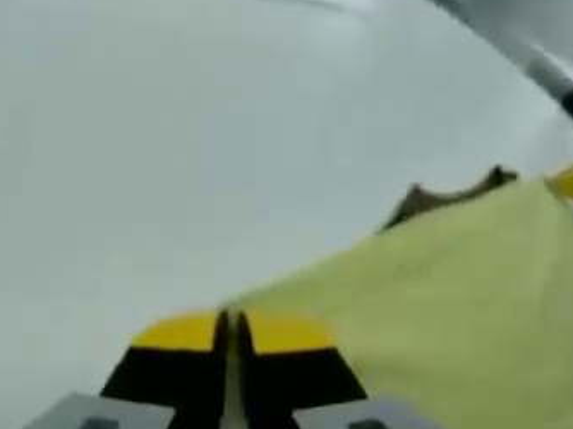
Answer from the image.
Q1. Is it more than 13 in from the camera to pixel <117, 119>?
Options: Yes | No
A1. No

Q2. Is it more than 2.5 in from the camera to the yellow garment @ <472, 323>?
Options: Yes | No
A2. Yes

Q3. Is it more than 16 in from the camera to pixel <259, 186>?
Options: No | Yes
A3. No

Q4. Is it more than 3 in from the camera to the white table @ <9, 134>?
Options: No | Yes
A4. Yes

Q5. Is it more than 26 in from the camera to pixel <278, 66>?
Options: No | Yes
A5. No

Q6. Is it more than 8 in from the camera to pixel <215, 344>?
Options: Yes | No
A6. No

